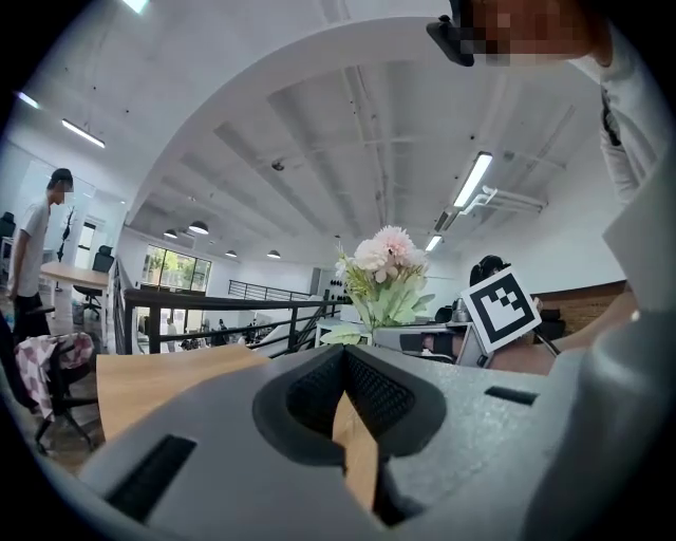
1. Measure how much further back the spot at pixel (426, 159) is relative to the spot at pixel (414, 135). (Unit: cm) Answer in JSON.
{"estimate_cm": 35}
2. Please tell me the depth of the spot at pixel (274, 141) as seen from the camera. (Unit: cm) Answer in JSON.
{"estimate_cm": 237}
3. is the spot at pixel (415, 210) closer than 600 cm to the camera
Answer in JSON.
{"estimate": true}
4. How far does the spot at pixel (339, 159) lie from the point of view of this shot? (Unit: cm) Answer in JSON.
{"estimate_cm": 271}
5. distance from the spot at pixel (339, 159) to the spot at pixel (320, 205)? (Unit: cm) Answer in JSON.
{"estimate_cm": 201}
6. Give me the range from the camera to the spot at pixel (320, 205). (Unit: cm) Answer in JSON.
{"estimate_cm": 463}
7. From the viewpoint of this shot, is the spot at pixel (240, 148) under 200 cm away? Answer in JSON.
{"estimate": false}
